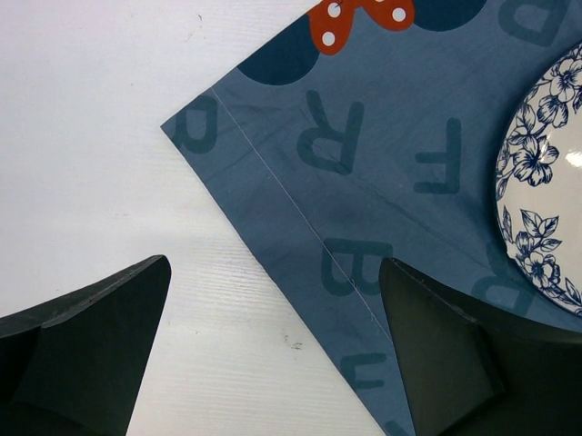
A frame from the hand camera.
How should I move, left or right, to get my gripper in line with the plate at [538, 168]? Right
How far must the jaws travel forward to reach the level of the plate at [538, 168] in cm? 11.4cm
